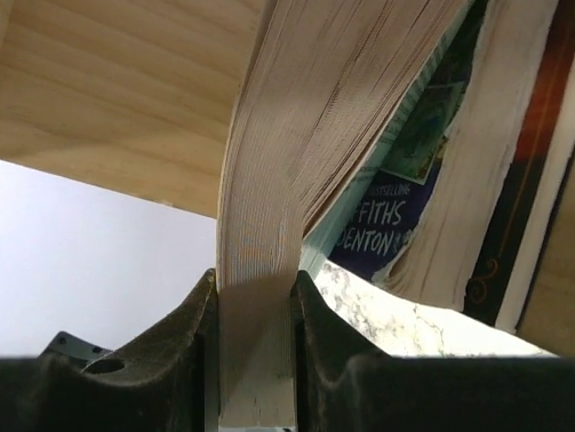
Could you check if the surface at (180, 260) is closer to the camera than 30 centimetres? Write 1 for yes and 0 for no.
0
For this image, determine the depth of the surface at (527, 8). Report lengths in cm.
Around 15.8 centimetres
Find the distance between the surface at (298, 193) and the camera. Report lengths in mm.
Around 108 millimetres
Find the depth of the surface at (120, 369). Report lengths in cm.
Around 7.0 centimetres
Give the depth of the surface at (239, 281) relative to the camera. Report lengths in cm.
Around 11.2 centimetres
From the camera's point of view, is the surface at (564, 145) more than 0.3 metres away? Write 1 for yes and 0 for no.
0
